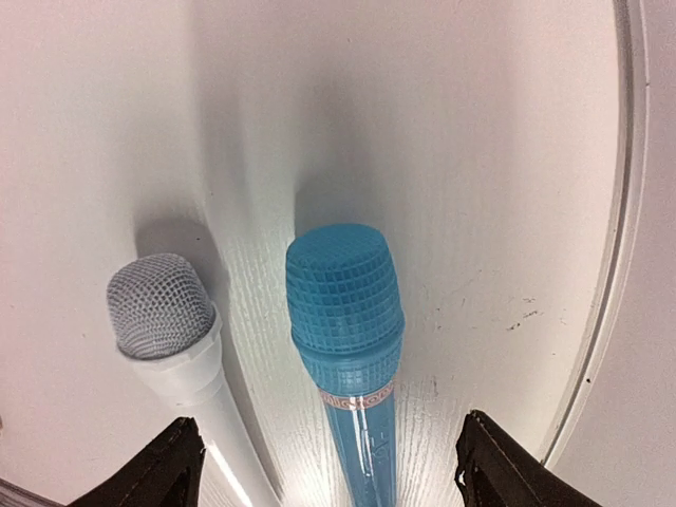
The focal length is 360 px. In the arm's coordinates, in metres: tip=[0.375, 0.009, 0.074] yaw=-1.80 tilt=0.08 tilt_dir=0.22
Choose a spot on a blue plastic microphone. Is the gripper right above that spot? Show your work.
Blue plastic microphone: at (348, 297)
Where the gripper would land: (331, 357)
Gap right in the picture ≈ 0.005 m
Gap up in the picture ≈ 0.025 m
Picture right, in the arm's axes = (cos(yaw), sin(yaw)) = (cos(-1.80), sin(-1.80)) = (-0.227, -0.974)
Picture up, in the arm's axes = (-sin(yaw), cos(yaw)) = (0.974, -0.227)
Move = gap right * picture right + gap up * picture up = 0.005 * (-0.227, -0.974) + 0.025 * (0.974, -0.227) = (0.023, -0.011) m
Goal = tip + move = (0.375, 0.009) + (0.023, -0.011) = (0.398, -0.002) m
Distance to move = sqrt(0.023^2 + (-0.011)^2) = 0.025 m
Lined up (within 0.02 m)? 0.025 >= 0.02, so no
